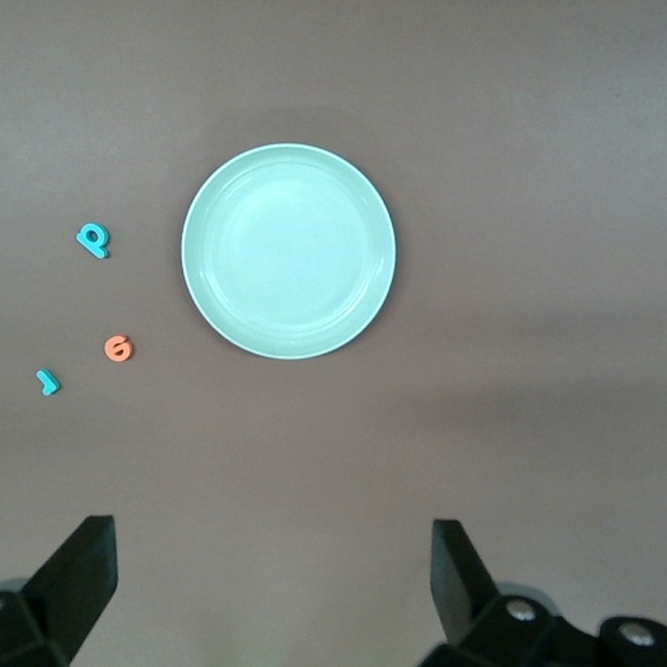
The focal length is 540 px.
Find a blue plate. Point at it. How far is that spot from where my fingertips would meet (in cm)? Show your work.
Where the fingertips would meet: pixel (279, 531), depth ≈ 16.4 cm
Blue plate: pixel (288, 236), depth ≈ 51.5 cm
Ahead = object depth − fingertip depth = 51.5 − 16.4 = 35.1 cm
Right of the fingertips ≈ -1.4 cm
Down from the fingertips ≈ -15.4 cm
Distance = √(ahead² + right² + down²) = √(35.1² + (-1.4)² + (-15.4)²) = 38.4 cm
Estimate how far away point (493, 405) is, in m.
0.555
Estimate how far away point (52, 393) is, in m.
0.559
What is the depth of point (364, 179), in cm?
48.1
